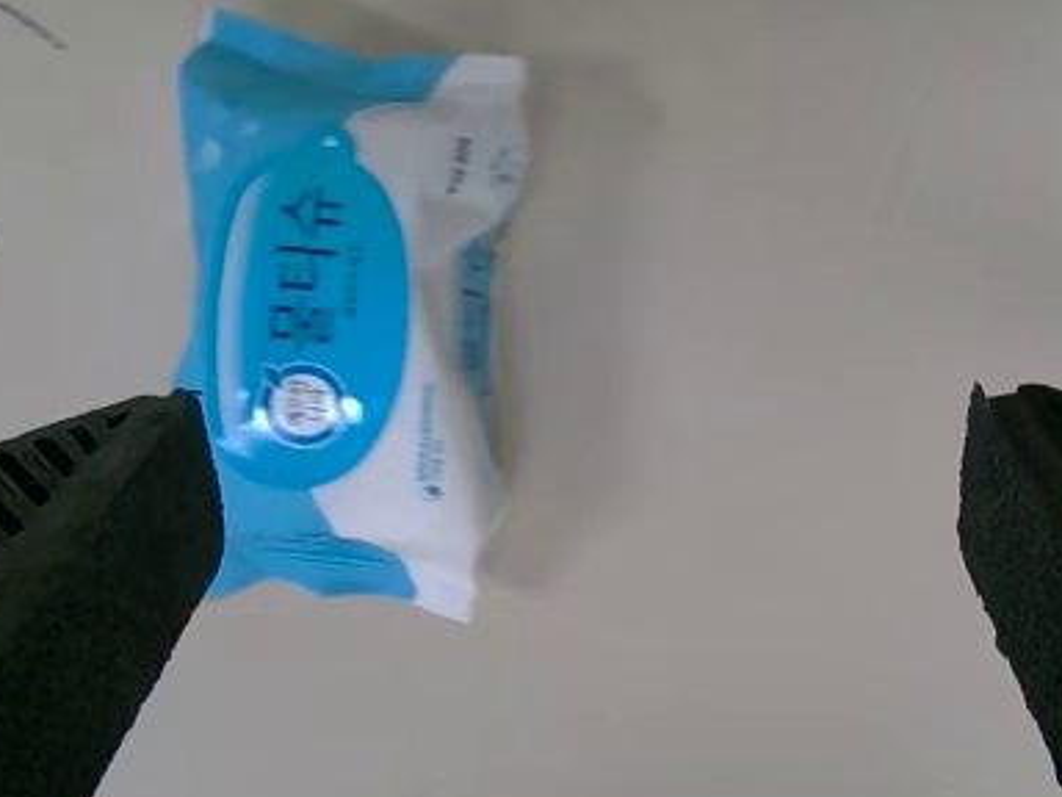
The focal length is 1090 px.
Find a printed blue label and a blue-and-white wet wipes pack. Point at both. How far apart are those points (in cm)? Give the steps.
Printed blue label: pixel (308, 311), depth ≈ 24.7 cm
Blue-and-white wet wipes pack: pixel (349, 178), depth ≈ 25.1 cm
Gap in the image plane ≈ 3.2 cm
Depth gap = 25.1 - 24.7 = 0.4 cm
Straight-line distance = √(gap in the image plane² + depth gap²) = √(3.2² + 0.4²) = 3.2 cm
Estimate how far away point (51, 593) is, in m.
0.082
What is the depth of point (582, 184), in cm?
31.1
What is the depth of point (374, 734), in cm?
29.8
